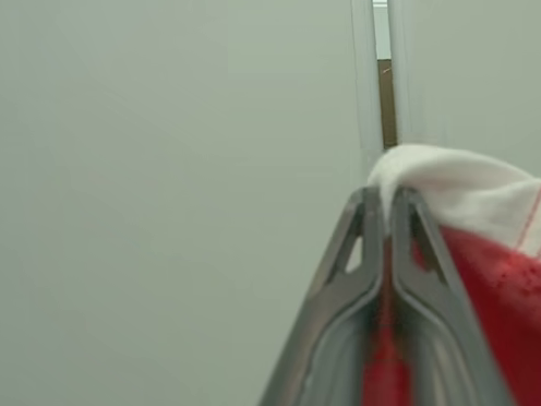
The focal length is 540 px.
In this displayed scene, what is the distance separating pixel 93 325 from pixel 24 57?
333 mm

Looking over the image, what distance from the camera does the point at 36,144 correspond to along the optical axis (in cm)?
68.1

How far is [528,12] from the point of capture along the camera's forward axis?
28.11 inches

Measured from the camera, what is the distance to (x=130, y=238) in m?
0.675

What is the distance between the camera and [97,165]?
0.682 m

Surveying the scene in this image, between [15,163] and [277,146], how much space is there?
30.6 cm

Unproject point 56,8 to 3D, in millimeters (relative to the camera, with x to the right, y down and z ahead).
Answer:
(-263, -243, 698)

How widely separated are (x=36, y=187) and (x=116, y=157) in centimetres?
9.4

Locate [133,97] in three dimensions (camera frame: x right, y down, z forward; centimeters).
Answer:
(-16.7, -13.2, 69.1)

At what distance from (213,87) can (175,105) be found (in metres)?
0.052

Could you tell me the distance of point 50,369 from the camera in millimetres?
657

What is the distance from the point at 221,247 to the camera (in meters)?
0.678

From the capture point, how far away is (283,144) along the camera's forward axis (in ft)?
2.270

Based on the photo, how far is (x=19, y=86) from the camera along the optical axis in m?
0.687

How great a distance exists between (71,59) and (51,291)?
28.0 cm

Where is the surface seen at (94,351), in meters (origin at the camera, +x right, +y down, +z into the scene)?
(-0.199, 0.170, 0.661)

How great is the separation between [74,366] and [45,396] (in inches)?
1.73

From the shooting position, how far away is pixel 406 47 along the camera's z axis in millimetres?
705
